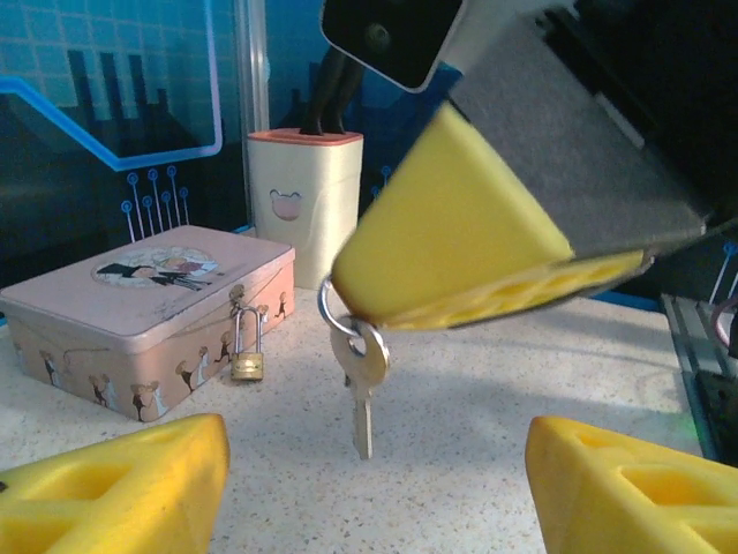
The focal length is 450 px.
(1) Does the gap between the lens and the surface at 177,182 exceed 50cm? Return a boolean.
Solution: true
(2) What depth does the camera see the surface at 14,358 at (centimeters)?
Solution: 45.3cm
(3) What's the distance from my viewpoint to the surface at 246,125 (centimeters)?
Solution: 84.7cm
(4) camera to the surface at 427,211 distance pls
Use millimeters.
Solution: 79mm
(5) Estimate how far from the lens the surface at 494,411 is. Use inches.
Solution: 16.2in
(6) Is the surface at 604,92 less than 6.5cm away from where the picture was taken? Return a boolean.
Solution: false
